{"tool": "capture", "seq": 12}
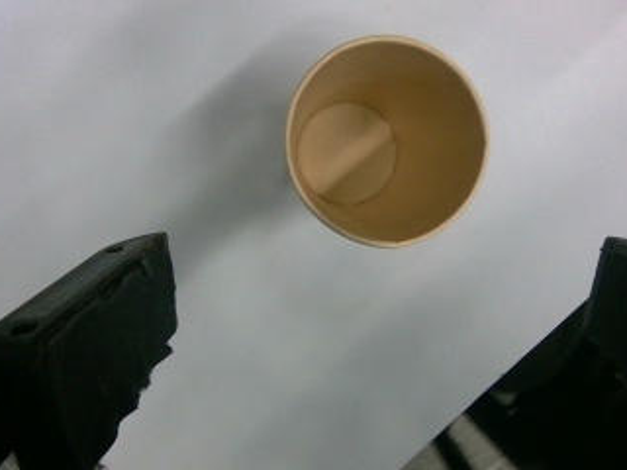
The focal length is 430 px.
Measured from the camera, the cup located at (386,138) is 0.223 meters away.
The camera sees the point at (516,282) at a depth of 0.249 meters.
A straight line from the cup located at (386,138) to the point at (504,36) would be 0.087 meters long.
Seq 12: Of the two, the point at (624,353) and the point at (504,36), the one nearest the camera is the point at (624,353).
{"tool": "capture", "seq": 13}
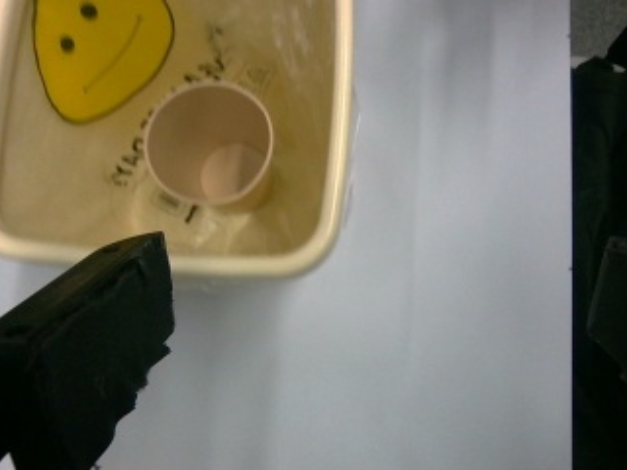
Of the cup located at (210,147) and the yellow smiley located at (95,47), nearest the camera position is the yellow smiley.
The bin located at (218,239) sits 0.322 meters from the camera.
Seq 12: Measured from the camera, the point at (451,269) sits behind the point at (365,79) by 0.060 meters.
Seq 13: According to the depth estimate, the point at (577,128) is 0.337 meters from the camera.
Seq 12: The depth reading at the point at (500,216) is 0.241 meters.
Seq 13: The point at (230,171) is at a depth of 0.324 meters.
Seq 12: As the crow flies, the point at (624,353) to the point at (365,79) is 0.150 meters.
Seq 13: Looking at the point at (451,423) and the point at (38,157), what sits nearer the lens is the point at (38,157).
